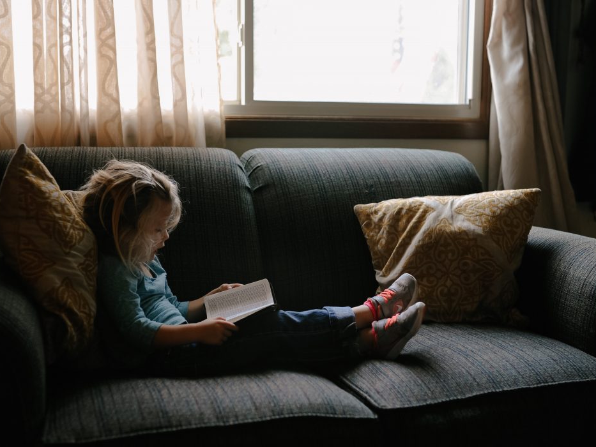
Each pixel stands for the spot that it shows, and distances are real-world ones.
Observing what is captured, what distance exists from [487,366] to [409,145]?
51.8 inches

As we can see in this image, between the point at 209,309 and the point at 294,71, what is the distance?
1284 millimetres

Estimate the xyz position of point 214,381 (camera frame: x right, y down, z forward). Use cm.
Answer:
(-18, 35, 131)

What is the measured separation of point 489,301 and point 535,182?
93 cm

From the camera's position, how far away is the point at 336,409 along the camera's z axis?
1.23 meters

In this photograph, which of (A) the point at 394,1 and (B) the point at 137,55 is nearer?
(B) the point at 137,55

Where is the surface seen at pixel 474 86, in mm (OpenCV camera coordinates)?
(764, -594, 2630)

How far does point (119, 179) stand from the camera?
4.71 ft

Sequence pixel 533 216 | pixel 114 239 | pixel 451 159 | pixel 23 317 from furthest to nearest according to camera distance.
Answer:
1. pixel 451 159
2. pixel 533 216
3. pixel 114 239
4. pixel 23 317

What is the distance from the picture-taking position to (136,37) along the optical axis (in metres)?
2.05

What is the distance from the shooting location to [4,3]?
6.20ft

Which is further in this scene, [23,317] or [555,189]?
[555,189]

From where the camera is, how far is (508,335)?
1.60 metres

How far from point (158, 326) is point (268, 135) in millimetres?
1165

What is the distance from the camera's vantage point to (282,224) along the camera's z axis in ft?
6.20

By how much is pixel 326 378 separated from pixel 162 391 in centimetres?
41

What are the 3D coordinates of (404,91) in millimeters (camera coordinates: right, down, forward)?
(465, -576, 2642)

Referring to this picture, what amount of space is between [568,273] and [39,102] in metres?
1.69

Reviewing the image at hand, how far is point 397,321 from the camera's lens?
1.51m

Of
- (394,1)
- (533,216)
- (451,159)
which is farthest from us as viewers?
(394,1)

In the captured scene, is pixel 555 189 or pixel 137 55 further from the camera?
pixel 555 189

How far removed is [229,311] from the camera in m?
1.54

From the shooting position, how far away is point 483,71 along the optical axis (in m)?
2.63
